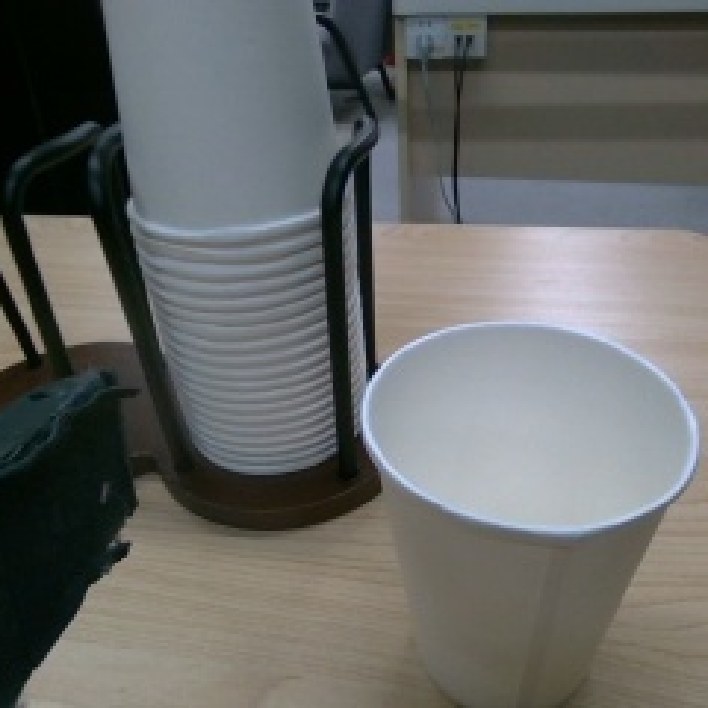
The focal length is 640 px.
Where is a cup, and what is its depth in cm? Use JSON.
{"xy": [532, 438], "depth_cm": 19.1}
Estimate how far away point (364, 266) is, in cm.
26.3
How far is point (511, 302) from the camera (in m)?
0.369
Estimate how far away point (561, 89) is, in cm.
137.7
